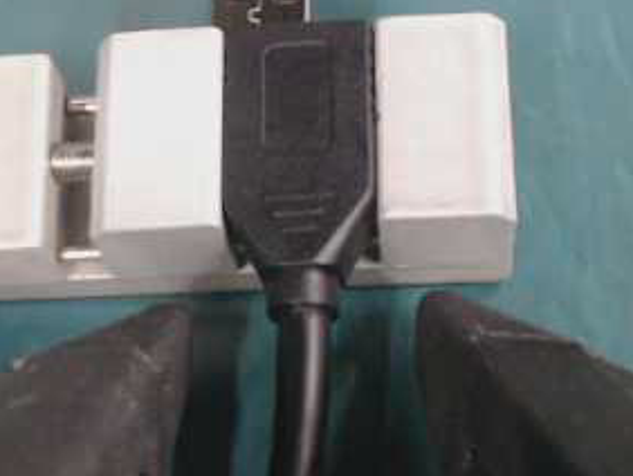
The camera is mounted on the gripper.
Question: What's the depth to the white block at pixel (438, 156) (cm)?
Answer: about 14 cm

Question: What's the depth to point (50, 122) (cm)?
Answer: about 15 cm

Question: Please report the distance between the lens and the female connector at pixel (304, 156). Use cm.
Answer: about 14 cm

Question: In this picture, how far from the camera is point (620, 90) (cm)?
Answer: about 17 cm

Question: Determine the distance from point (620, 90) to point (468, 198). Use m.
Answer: about 0.04 m

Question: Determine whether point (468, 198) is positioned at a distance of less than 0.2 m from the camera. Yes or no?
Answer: yes

